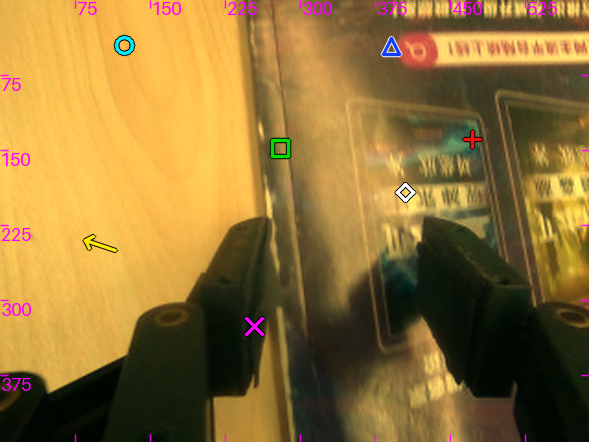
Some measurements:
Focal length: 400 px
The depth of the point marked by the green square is 0.12 meters.
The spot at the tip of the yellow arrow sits 0.11 meters from the camera.
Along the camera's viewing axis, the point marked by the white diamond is 0.12 meters out.
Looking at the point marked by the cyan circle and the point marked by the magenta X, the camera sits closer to the point marked by the magenta X.
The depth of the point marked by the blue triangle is 0.12 meters.
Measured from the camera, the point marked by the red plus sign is 0.12 meters away.
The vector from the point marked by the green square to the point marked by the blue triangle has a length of 0.05 meters.
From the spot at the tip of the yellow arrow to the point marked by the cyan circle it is 0.06 meters.
